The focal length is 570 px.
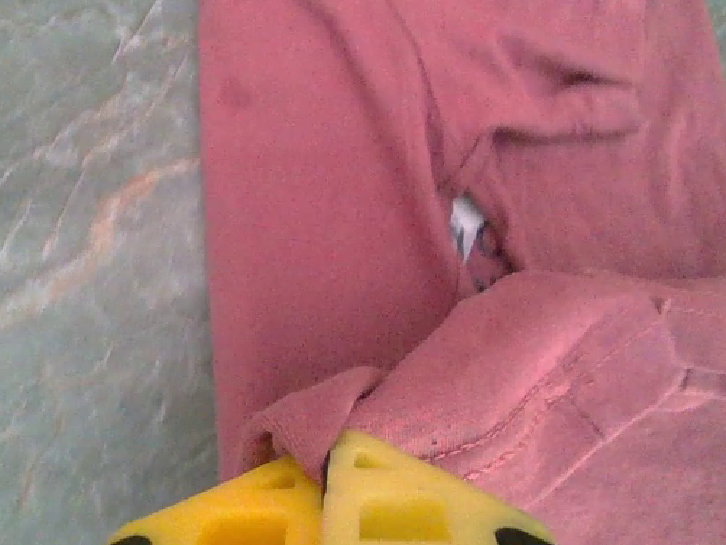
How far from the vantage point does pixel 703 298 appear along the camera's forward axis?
150 mm

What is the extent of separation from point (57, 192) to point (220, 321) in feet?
0.22

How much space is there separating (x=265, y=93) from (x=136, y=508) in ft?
0.48

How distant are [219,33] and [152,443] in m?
0.14

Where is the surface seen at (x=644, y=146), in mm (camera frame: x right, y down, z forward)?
(115, -52, 241)

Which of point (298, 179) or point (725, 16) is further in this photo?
point (725, 16)

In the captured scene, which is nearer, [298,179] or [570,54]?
[298,179]

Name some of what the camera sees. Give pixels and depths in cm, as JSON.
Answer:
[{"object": "maroon t-shirt", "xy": [340, 197], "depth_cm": 20.2}]

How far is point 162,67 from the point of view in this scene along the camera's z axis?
18.9 cm

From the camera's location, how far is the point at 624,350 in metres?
0.14

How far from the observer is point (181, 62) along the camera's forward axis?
191 millimetres

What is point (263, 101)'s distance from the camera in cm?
19.8

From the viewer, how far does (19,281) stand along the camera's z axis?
17.1cm

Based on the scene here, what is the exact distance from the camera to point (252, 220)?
0.634 ft

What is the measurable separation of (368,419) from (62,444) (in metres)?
0.12

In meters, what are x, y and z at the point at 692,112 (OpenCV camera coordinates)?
(0.139, -0.068, 0.249)

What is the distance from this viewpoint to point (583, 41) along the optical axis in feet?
0.76

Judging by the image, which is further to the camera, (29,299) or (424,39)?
(424,39)
